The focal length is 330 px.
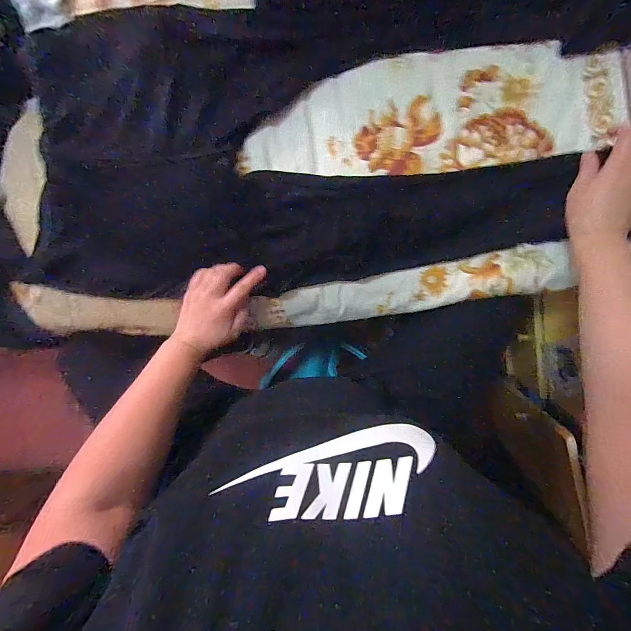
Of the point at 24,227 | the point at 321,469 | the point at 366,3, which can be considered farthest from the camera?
the point at 24,227

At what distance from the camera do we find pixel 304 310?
1.655ft

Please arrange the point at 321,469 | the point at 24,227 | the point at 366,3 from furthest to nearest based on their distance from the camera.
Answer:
the point at 24,227 > the point at 366,3 > the point at 321,469

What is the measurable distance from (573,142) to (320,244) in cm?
34.7

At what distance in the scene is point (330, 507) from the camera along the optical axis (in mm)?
225

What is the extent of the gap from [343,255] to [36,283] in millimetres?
457

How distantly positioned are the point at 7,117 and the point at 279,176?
40.3 cm

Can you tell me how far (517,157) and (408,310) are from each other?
0.243m

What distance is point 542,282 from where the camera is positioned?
0.410 meters

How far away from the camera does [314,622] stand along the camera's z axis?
0.638 ft

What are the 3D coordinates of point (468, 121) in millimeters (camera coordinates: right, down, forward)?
(196, -249, 388)

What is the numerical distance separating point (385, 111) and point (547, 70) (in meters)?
0.207

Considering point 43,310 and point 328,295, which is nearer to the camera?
point 328,295

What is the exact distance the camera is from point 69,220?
49.4 centimetres

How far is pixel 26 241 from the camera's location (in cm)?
50.9

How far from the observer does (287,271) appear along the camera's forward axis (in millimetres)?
473

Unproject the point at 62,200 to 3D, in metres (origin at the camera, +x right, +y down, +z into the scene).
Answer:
(-0.358, -0.167, 0.485)

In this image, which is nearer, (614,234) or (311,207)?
(614,234)

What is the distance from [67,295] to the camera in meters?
0.524

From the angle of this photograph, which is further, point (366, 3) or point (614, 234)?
point (366, 3)

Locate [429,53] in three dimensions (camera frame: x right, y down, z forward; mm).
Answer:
(144, -333, 383)

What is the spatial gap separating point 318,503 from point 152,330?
447mm

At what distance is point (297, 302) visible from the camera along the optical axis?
1.623ft
